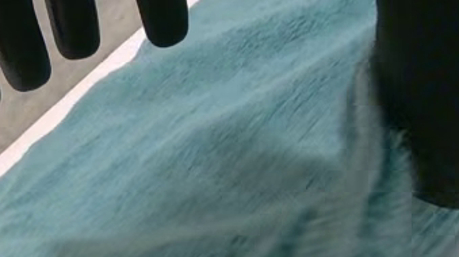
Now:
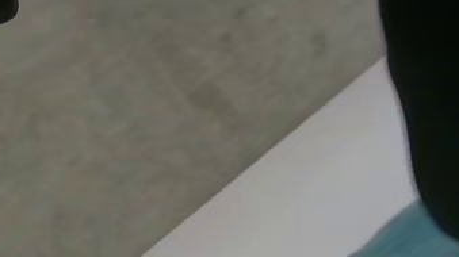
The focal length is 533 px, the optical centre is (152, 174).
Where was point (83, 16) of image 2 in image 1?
out of view
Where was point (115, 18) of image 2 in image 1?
out of view
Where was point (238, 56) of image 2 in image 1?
out of view
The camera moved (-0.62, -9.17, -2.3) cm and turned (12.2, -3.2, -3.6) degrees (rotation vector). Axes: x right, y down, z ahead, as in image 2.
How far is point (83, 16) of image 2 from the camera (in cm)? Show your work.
Match in image 1: out of view, so can't triangulate
Depth ≈ 63.0 cm
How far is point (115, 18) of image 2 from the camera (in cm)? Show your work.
Match in image 1: out of view, so can't triangulate
Depth ≈ 64.0 cm
